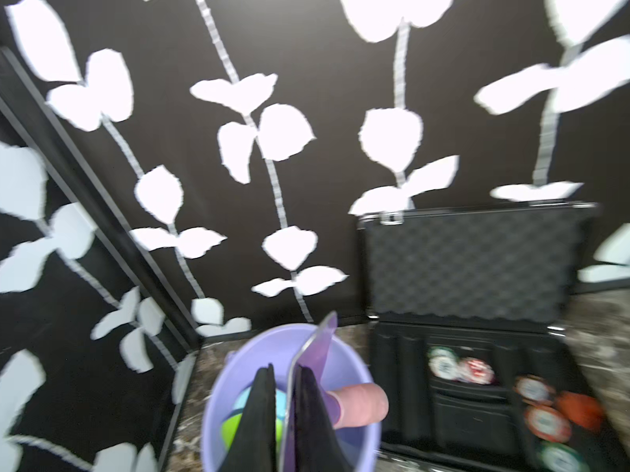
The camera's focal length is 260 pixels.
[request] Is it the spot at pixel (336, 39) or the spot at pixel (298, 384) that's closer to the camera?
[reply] The spot at pixel (298, 384)
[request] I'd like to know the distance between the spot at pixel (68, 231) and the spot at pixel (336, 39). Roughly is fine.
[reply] About 48 cm
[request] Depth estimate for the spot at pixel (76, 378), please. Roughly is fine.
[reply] About 36 cm
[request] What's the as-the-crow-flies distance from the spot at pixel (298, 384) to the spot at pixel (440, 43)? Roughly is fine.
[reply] About 41 cm
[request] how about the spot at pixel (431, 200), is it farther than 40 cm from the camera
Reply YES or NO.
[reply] YES
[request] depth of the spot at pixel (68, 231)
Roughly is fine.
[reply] About 38 cm
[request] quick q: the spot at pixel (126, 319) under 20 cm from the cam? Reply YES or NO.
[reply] NO
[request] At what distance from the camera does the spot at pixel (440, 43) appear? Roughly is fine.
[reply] About 35 cm
